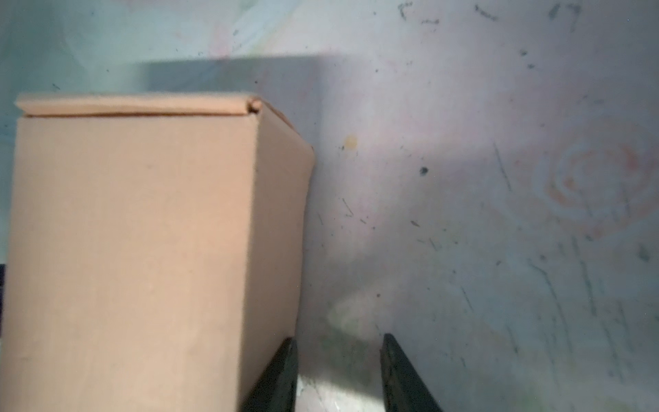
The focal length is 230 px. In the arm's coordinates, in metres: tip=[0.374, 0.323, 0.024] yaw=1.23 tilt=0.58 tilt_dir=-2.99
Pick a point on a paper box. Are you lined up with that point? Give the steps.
Paper box: at (159, 196)
Spot straight below the gripper: (338, 338)
Error right in the image ≈ -0.047 m
Error up in the image ≈ 0.055 m
Image right, in the arm's axes = (cos(yaw), sin(yaw)) = (cos(1.23), sin(1.23)) = (0.334, 0.942)
Image up, in the arm's axes = (-sin(yaw), cos(yaw)) = (-0.942, 0.334)
Move = error right × image right + error up × image up = -0.047 × (0.334, 0.942) + 0.055 × (-0.942, 0.334) = (-0.068, -0.026) m
Goal = tip + move = (0.374, 0.323) + (-0.068, -0.026) = (0.306, 0.297) m
Length of the move = √((-0.068)² + (-0.026)²) = 0.073 m
Lined up (within 0.02 m)? 0.073 ≥ 0.02, so no
